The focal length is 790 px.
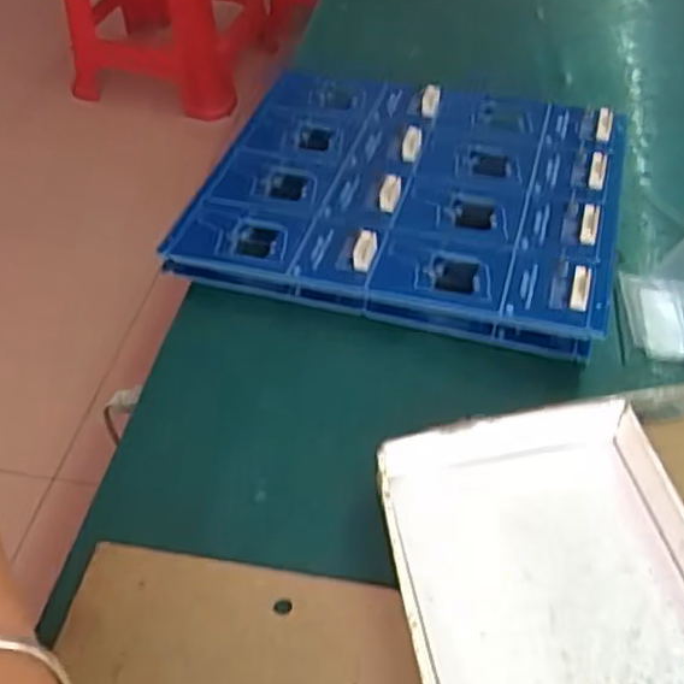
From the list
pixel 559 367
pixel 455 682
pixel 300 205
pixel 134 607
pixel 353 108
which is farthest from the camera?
pixel 353 108

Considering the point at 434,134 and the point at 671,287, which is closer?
the point at 671,287

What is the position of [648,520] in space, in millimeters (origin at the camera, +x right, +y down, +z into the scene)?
(104, 60, 268)

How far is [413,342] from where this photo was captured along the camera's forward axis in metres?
0.332

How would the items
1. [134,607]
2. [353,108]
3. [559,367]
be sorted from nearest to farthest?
[134,607], [559,367], [353,108]

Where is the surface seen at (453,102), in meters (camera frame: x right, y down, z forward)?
(0.060, -0.130, 0.417)

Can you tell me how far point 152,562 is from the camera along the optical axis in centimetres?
26.8

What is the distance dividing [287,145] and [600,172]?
0.155 meters

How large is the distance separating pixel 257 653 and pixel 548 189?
234mm

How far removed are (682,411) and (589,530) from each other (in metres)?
0.061

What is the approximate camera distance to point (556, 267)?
325mm

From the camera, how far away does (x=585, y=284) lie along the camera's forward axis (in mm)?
307

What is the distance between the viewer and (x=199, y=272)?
35.1 cm

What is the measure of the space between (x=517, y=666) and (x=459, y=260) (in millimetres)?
162

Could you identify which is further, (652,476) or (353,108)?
(353,108)

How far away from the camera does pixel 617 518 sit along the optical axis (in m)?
0.269

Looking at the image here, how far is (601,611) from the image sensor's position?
249mm

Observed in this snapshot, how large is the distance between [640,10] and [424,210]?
29.3 centimetres

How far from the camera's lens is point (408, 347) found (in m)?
0.331

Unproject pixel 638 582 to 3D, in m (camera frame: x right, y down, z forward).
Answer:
(0.096, 0.077, 0.255)

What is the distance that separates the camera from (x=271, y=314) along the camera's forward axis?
34.6 centimetres

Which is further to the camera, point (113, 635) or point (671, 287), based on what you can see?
point (671, 287)

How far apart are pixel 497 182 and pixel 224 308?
14.0 centimetres
